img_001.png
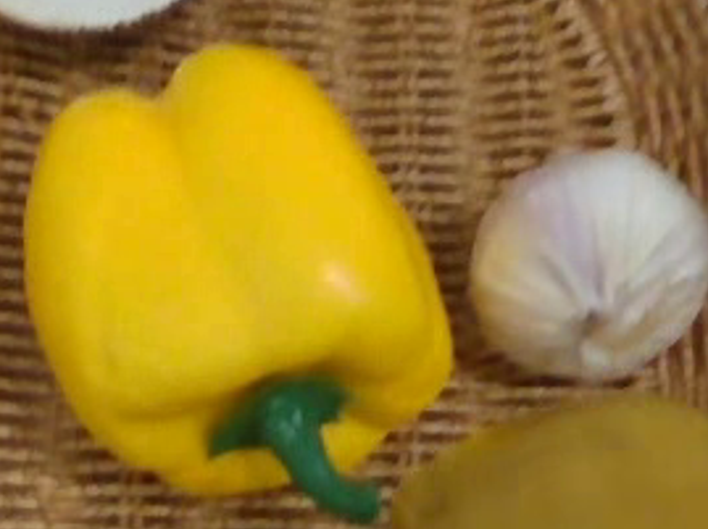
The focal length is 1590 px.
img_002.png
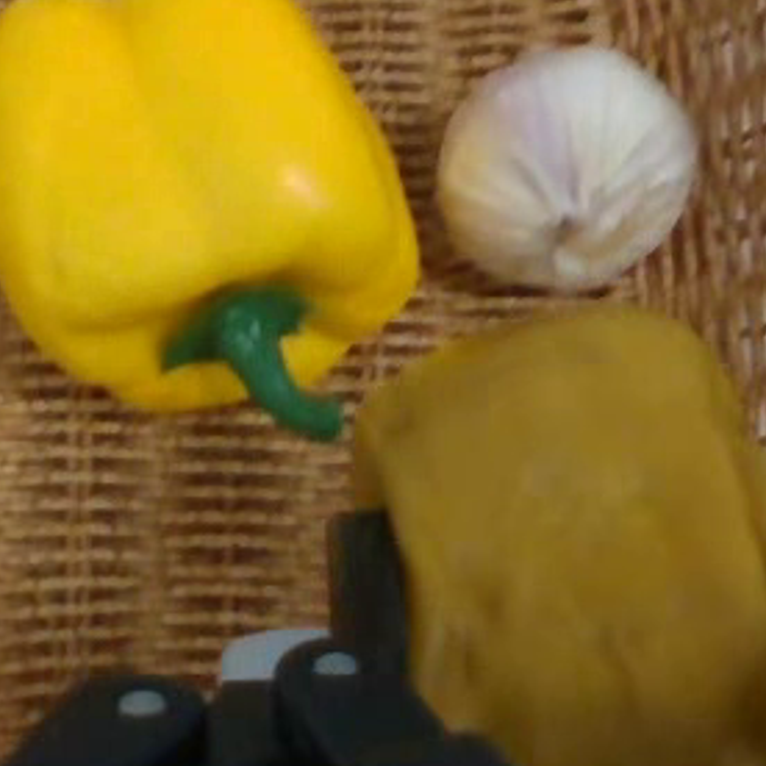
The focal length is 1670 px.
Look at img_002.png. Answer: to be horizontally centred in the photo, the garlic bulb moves left.
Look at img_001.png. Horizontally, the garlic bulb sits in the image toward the right.
